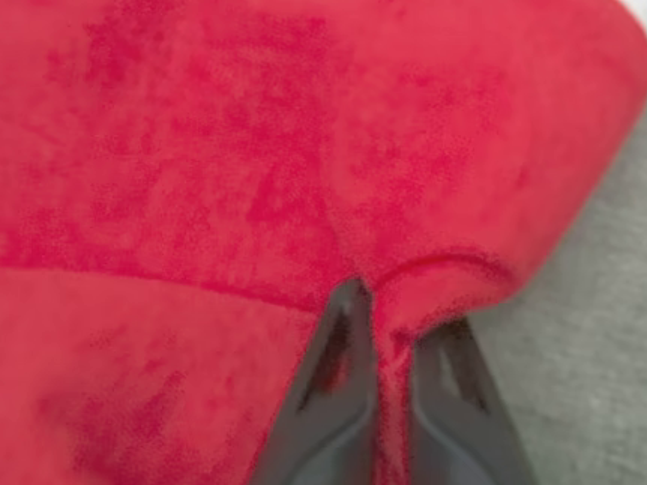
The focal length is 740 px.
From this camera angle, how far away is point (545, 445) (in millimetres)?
97

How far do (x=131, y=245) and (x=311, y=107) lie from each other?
0.114ft

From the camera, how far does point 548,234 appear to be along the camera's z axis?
0.322 feet

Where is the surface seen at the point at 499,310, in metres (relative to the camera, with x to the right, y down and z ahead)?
(0.025, 0.010, 0.105)

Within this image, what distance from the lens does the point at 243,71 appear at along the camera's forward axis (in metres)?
0.120

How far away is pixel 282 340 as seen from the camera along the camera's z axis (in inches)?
4.10

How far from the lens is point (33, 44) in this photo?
13.0 centimetres

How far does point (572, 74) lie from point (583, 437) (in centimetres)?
5.0

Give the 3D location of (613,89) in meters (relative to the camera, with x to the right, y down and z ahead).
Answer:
(0.041, -0.022, 0.103)

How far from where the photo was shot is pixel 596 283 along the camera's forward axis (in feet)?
0.338

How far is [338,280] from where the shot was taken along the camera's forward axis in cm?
10.6

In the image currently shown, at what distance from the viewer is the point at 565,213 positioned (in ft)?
0.327

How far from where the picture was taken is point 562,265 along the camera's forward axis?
0.345 ft

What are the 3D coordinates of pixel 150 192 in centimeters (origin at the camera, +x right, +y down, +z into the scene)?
(-2.7, -0.8, 11.9)

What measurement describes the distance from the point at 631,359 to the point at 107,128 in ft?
0.290
